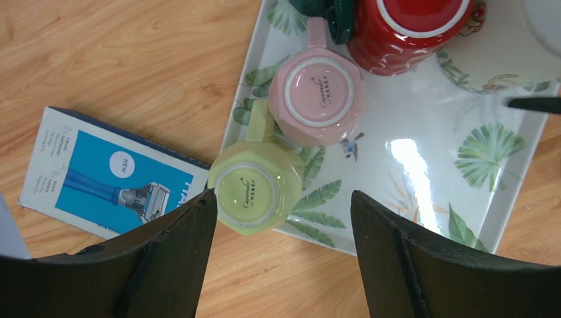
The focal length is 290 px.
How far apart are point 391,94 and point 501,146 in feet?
0.423

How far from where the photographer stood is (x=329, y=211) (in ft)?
1.039

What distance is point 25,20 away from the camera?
0.325 metres

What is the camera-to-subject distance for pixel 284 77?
0.199 m

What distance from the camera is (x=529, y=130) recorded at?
29.1cm

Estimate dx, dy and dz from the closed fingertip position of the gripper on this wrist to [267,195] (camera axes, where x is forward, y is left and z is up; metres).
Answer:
(0.057, 0.012, -0.007)

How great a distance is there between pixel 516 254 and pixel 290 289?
0.836 feet

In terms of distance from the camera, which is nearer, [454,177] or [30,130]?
[454,177]

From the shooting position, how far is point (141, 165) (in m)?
0.299

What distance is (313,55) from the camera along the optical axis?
0.647ft

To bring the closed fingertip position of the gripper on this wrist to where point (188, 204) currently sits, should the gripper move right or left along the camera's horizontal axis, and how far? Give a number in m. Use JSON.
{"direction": "left", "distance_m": 0.038}

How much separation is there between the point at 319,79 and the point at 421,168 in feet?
0.578

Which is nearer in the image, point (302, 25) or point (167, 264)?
point (167, 264)

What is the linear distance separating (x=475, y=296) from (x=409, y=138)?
27.2 centimetres

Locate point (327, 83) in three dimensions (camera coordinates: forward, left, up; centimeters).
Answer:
(19.8, -2.9, 5.4)

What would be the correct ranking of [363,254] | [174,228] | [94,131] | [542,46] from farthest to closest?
[94,131], [542,46], [363,254], [174,228]

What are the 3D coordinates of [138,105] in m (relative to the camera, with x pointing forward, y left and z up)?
(0.325, 0.168, 0.064)

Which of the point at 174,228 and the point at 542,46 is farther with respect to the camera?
the point at 542,46

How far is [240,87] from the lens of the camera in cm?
29.8

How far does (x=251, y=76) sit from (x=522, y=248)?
352 millimetres

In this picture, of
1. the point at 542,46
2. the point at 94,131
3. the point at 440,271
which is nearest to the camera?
the point at 440,271

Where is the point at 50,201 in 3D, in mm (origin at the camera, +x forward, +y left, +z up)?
(305, 254, -42)

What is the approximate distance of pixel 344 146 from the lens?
309 millimetres

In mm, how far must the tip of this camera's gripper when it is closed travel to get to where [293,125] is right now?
67

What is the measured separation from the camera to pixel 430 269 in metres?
0.070

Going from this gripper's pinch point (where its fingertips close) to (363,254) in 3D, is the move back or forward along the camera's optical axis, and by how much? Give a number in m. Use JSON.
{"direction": "back", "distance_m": 0.025}

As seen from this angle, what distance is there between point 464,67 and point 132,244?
30.2cm
